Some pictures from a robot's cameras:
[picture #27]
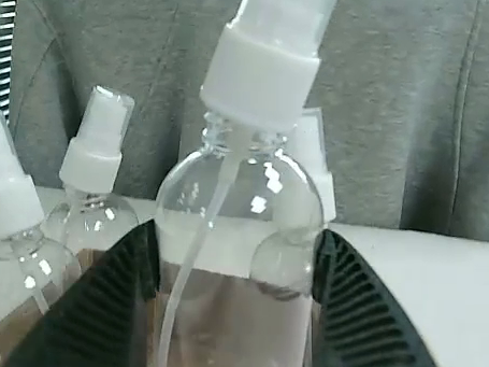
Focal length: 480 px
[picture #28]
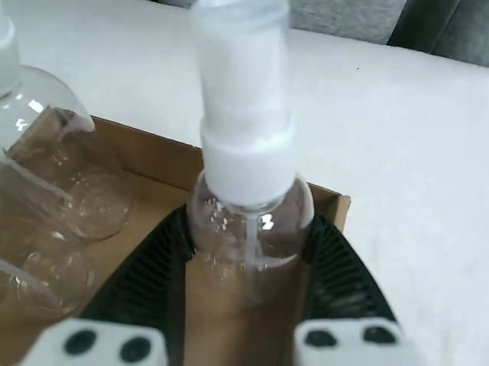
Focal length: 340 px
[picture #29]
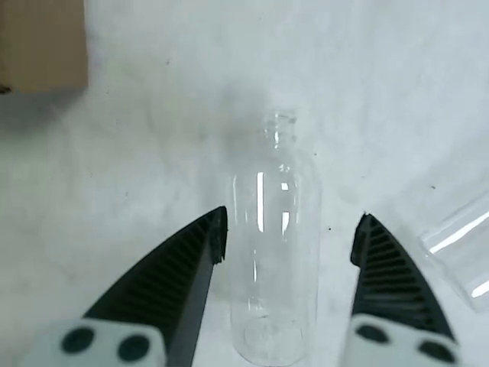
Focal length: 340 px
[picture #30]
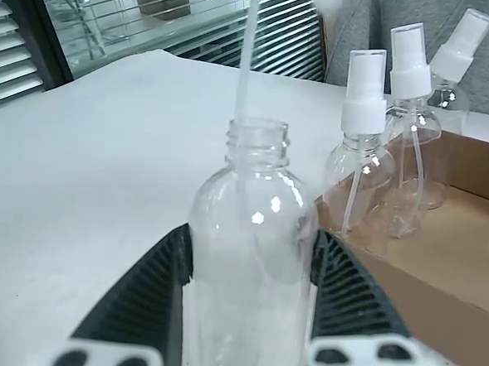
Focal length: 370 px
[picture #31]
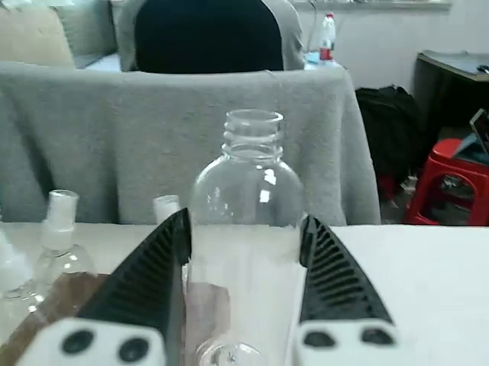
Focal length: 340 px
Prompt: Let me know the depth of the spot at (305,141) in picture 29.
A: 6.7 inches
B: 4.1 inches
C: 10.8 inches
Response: A

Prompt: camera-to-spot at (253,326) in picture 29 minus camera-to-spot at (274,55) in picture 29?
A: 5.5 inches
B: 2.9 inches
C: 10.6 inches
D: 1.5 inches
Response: D

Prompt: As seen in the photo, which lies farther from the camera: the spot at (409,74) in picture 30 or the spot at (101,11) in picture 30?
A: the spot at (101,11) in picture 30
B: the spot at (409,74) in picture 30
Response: A

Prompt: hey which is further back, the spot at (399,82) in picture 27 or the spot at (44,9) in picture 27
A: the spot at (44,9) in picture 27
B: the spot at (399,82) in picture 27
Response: A

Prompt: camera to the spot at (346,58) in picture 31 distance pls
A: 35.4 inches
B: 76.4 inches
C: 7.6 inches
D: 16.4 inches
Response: B

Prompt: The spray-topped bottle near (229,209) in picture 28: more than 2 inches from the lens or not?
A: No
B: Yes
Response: B

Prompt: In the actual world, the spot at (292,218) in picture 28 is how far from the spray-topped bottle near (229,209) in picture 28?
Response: 0.9 inches

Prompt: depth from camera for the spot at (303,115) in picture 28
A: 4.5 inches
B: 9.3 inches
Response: B

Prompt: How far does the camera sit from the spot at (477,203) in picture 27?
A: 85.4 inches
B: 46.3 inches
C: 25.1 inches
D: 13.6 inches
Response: D

